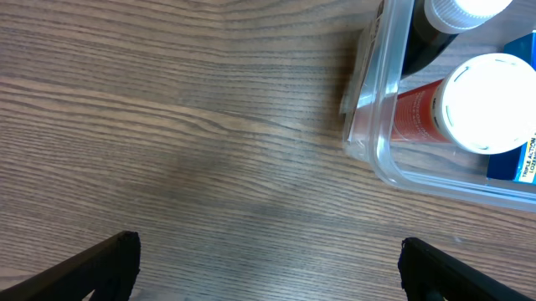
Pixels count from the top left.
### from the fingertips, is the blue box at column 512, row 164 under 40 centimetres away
yes

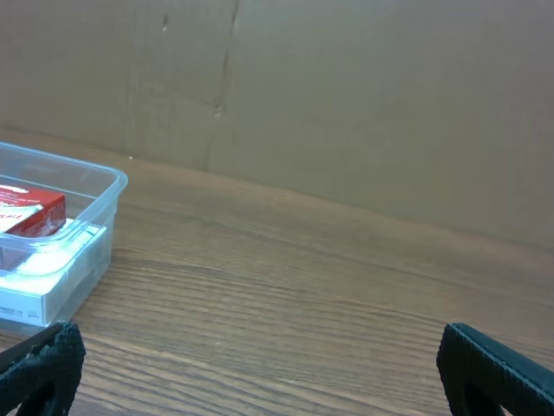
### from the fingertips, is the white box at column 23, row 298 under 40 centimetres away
yes

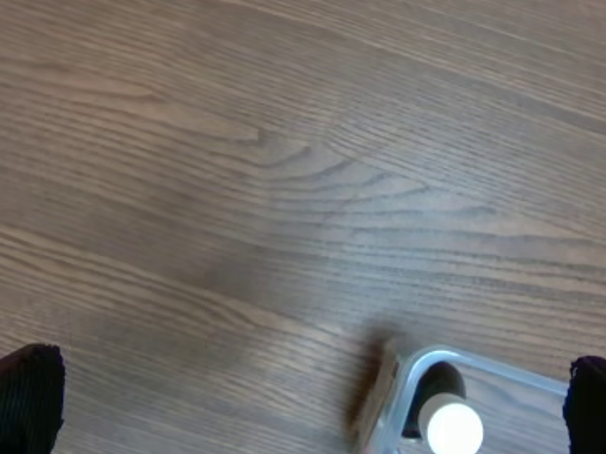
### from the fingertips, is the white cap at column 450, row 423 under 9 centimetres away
no

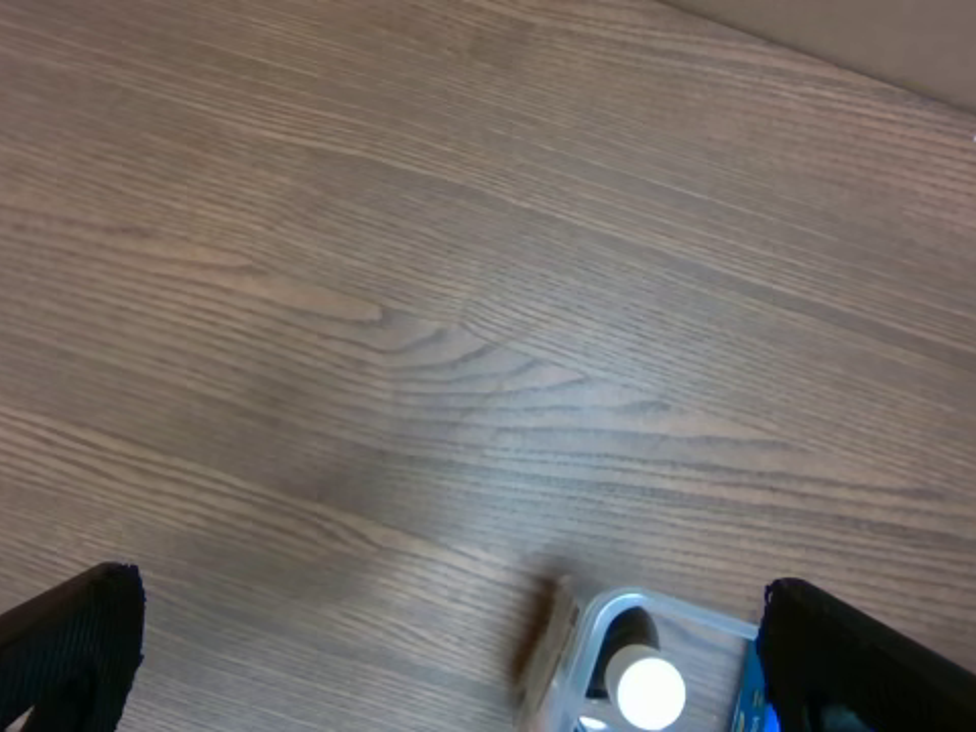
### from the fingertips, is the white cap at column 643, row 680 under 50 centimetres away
yes

